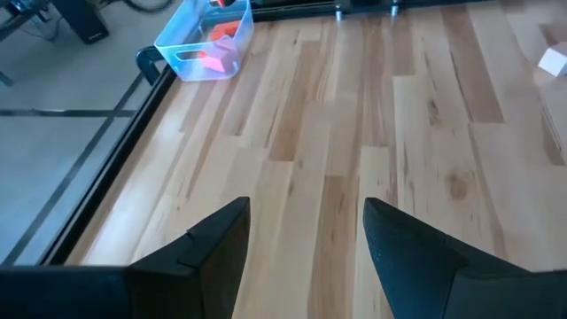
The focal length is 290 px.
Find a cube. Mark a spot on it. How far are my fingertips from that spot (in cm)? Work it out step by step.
Where the fingertips would meet: at (312, 212), depth ≈ 11.0 cm
Cube: at (552, 61), depth ≈ 38.7 cm
Forward = object depth - fingertip depth = 38.7 - 11.0 = 27.7 cm
Right of the fingertips ≈ 35.4 cm
Down from the fingertips ≈ -15.6 cm
Distance = √(forward² + right² + down²) = √(27.7² + 35.4² + (-15.6)²) = 47.6 cm
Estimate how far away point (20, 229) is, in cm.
161.2
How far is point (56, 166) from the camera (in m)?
1.884
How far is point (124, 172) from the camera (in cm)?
44.6
